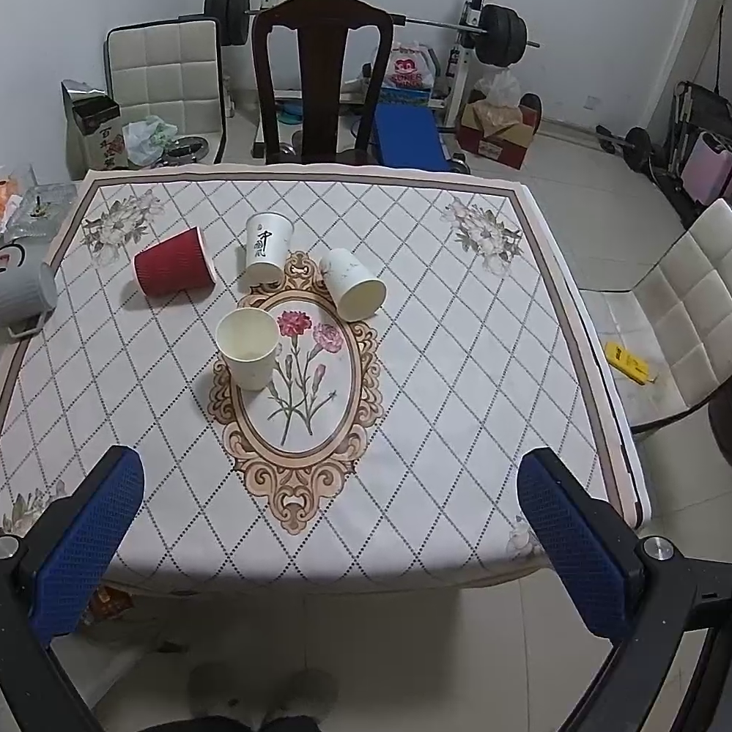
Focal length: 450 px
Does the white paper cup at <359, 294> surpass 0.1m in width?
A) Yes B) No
B)

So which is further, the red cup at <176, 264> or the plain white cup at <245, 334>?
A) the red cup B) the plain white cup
A)

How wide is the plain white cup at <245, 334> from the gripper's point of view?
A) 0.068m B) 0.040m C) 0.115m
A)

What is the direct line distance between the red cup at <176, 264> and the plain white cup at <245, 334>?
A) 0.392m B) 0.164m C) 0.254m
B)

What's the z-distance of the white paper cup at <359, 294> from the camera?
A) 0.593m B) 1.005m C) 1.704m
A)

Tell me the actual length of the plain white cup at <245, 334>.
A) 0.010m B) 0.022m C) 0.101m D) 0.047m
C)

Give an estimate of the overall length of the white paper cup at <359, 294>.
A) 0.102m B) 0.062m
A)

